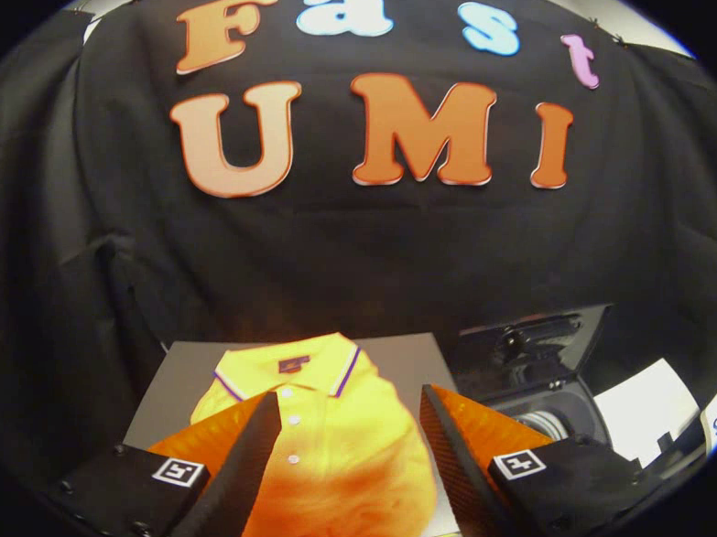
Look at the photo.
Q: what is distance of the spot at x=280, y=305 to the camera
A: 30.5 in.
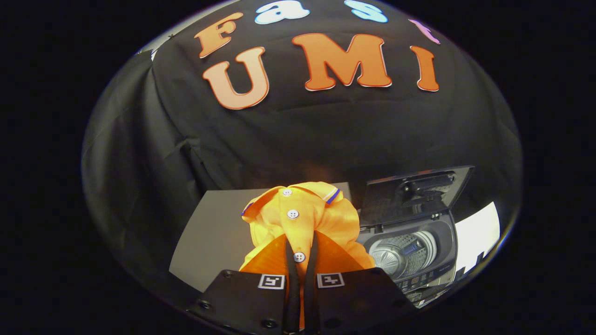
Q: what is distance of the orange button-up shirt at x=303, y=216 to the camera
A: 5.1 in.
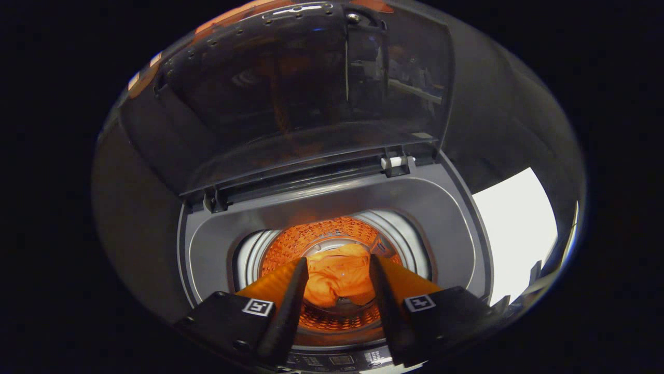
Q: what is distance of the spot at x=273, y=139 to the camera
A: 6.4 in.
